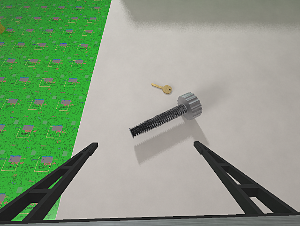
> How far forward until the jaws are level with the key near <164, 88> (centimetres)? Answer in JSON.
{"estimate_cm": 15.9}
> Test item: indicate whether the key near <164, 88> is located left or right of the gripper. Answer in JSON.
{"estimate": "right"}
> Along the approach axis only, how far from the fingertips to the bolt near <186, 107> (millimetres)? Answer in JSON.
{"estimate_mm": 97}
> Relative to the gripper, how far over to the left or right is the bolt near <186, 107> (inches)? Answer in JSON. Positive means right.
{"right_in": 2.8}
